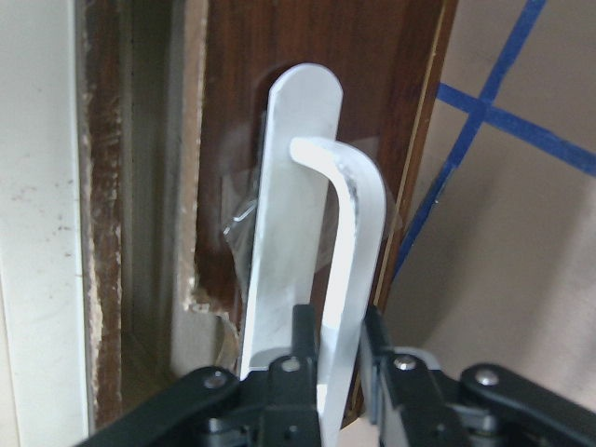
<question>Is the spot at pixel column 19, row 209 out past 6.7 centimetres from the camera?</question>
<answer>yep</answer>
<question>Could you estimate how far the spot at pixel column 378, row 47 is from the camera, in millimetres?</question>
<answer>approximately 147 millimetres</answer>
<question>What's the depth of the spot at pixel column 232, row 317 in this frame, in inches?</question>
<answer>approximately 5.8 inches</answer>
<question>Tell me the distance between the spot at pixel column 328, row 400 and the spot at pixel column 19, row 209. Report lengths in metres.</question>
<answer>approximately 0.124 metres</answer>
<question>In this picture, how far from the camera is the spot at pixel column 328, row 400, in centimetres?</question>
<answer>approximately 14.2 centimetres</answer>
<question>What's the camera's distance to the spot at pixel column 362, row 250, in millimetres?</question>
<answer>approximately 121 millimetres</answer>
